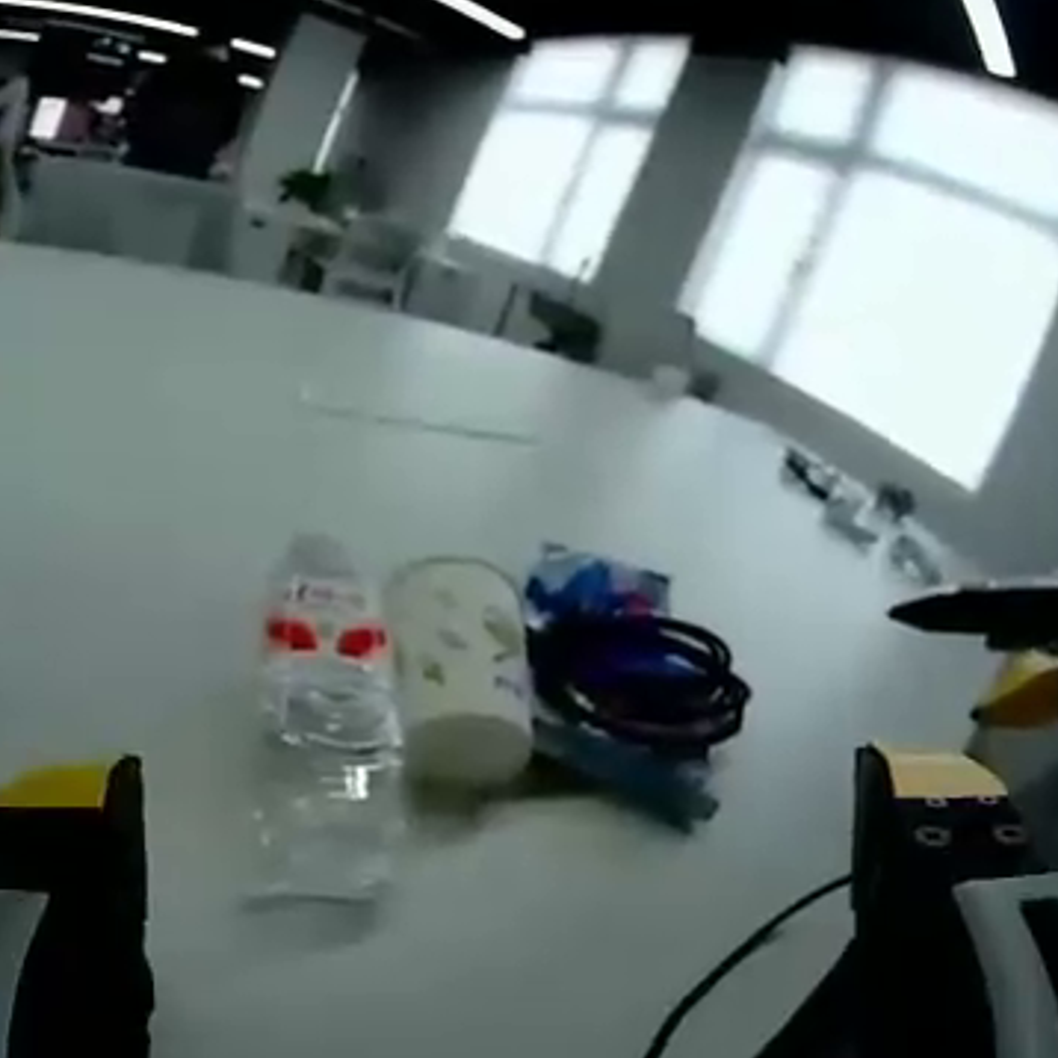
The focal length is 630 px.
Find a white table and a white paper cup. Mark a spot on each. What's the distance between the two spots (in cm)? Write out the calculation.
White table: at (63, 477), depth: about 31.5 cm
White paper cup: at (462, 669), depth: about 22.4 cm
Offset in the image plane: about 25.3 cm
Depth offset = 31.5 - 22.4 = 9.1 cm
Total distance = sqrt(offset in the image plane^2 + depth offset^2) = sqrt(25.3^2 + 9.1^2) = 26.9 cm
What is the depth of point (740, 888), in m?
0.225
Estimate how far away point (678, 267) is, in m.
2.864
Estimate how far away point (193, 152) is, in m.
2.046
